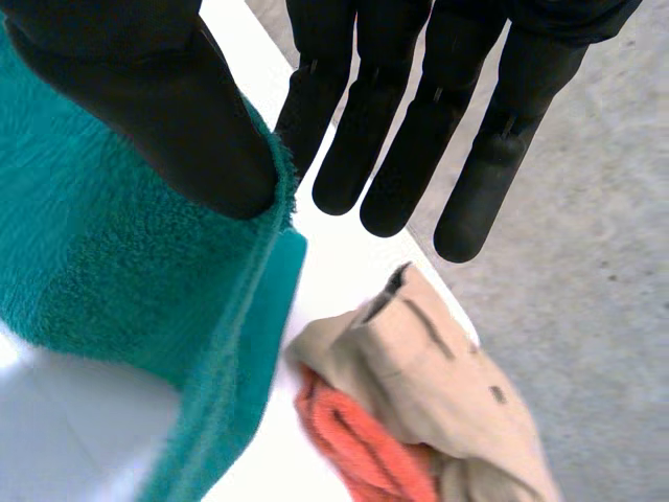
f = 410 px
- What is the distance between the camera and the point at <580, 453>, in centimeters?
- 66.3 cm or so.
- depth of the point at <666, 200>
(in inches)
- Its depth is about 20.3 in.
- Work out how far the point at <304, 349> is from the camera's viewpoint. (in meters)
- It's 0.310 m away.
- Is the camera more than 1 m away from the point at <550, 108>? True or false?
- False.
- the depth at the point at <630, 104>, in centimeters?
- About 50.3 cm from the camera.
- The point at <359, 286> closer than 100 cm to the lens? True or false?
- True.
